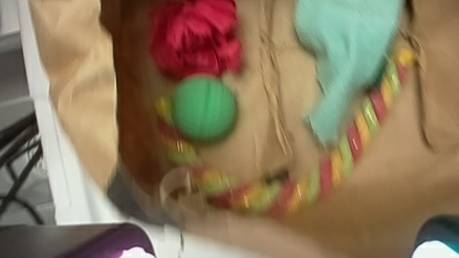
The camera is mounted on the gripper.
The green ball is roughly 4.0 cm across.
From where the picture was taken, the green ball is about 21.5 cm away.
